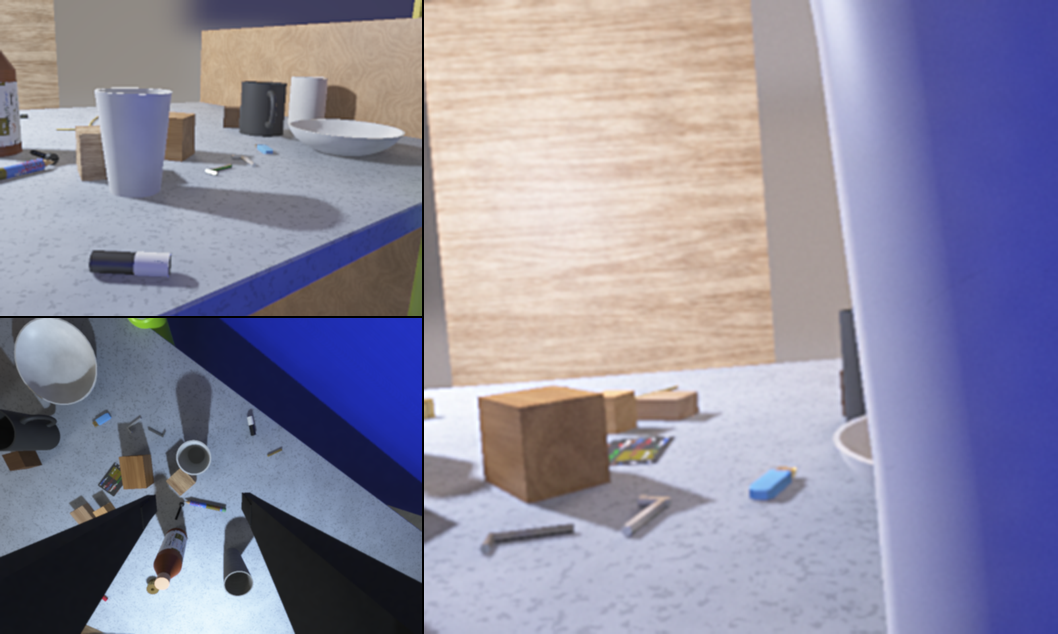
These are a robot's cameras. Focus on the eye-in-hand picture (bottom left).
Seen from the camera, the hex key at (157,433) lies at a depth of forty-one centimetres.
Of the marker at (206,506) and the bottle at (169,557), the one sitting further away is the marker.
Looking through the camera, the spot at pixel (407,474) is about sixty-three centimetres away.
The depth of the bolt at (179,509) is forty-five centimetres.
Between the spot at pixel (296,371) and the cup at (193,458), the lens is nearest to the cup at (193,458).
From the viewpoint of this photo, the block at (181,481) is thirty-nine centimetres away.
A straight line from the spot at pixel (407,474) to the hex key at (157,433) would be ninety-eight centimetres long.
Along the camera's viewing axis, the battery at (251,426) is forty-one centimetres out.
